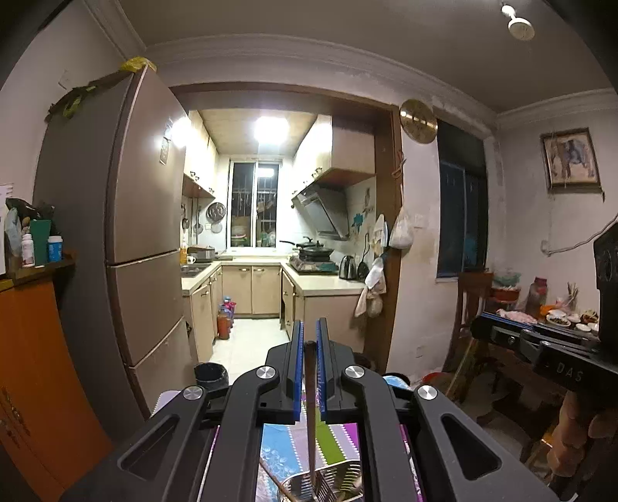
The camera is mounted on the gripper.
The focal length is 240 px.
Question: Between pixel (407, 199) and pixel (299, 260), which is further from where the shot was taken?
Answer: pixel (299, 260)

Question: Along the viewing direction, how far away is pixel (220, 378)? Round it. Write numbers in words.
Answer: one hundred thirty-six centimetres

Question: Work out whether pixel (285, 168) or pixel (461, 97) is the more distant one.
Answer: pixel (285, 168)

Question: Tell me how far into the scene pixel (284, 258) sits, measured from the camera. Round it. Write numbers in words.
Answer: three hundred twenty-seven centimetres

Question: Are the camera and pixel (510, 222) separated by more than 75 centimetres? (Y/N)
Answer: Y

